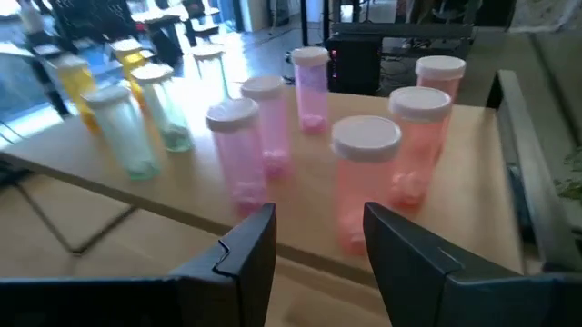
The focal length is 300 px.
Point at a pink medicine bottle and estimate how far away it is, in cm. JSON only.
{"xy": [264, 89], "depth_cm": 16.3}
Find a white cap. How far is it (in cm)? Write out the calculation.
Position in the image: (366, 135)
Edges: (332, 138), (400, 138)
Span in pixels = 400 - 332 = 68 px
Real span ≈ 2.5 cm
Depth = focal length · real span / span in pixels = 300 · 2.5 / 68 = 11.0 cm
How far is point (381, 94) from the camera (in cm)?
259.6
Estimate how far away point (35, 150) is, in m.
0.26
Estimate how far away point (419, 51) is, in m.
2.71
